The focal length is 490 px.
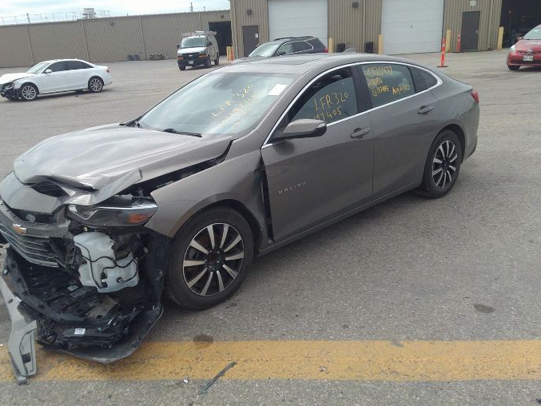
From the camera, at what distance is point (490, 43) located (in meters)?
32.6

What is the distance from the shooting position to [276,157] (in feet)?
12.2

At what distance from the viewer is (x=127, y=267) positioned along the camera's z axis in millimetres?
3023

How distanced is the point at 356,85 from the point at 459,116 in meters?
1.61

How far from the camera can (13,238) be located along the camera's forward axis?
3.38m

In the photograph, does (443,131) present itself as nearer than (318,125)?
No

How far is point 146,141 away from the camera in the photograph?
3.76 meters

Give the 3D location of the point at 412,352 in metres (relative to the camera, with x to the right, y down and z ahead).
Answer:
(0.86, 0.90, 2.96)

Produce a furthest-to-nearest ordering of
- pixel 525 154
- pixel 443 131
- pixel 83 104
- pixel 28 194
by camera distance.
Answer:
pixel 83 104 → pixel 525 154 → pixel 443 131 → pixel 28 194

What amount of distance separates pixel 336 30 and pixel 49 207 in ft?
105

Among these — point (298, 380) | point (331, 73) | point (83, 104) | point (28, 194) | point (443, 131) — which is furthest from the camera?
point (83, 104)

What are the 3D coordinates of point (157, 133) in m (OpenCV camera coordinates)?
(-0.94, -0.58, 4.04)

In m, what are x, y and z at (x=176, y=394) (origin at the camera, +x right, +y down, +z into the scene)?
(-0.52, 1.06, 2.68)

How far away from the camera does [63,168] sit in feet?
10.9

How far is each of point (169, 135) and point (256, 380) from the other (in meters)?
2.06

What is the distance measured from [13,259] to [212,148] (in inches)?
63.9

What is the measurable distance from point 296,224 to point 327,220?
1.32 feet

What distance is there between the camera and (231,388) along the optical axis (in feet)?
8.92

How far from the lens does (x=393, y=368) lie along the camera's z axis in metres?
2.83

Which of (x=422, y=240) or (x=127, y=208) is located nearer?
(x=127, y=208)

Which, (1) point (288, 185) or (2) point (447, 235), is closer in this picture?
(1) point (288, 185)

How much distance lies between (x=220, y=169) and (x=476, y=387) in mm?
2063

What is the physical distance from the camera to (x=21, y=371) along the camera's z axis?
279 cm
